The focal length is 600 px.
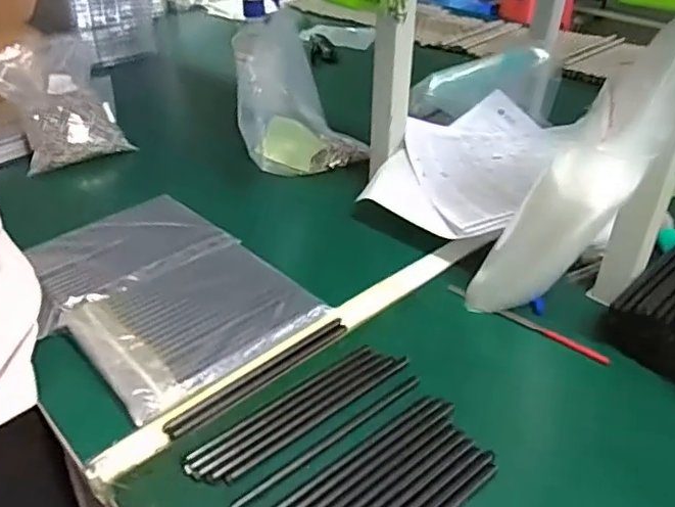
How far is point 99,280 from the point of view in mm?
590

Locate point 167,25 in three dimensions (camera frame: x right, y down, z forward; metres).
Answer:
(-0.466, -0.628, 1.675)

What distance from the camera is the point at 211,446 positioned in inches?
17.22

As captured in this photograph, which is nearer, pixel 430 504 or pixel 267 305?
pixel 430 504

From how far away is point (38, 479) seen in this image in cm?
47.3

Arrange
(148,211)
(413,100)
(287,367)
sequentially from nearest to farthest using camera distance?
(287,367)
(148,211)
(413,100)

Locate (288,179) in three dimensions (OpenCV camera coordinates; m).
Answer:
(-0.065, -0.099, 0.807)

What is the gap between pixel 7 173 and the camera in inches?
33.10

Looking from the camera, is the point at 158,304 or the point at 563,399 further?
the point at 563,399

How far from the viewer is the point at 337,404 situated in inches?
18.57

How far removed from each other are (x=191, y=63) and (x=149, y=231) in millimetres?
1234

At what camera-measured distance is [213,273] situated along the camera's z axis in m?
0.58

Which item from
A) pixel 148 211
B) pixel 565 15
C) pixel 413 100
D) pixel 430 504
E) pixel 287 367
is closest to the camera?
pixel 430 504

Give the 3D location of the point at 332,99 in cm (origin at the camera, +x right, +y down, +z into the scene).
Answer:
(-1.0, -30.5, 120.0)

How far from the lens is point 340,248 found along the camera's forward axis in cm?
82.1

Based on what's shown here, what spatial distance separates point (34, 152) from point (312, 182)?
0.38m

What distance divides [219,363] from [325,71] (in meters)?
0.86

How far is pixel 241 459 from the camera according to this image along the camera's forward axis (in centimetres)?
42.9

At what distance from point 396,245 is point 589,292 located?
27.3cm

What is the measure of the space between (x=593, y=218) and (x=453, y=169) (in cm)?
27.4

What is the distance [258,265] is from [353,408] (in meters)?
0.19

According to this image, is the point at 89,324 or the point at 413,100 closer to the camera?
the point at 89,324

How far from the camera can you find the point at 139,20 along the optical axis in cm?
129.8
